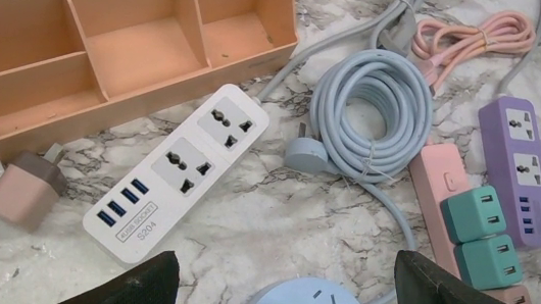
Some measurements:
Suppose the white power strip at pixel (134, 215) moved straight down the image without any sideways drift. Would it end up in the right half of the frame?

No.

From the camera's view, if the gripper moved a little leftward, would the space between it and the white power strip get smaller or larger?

Smaller.

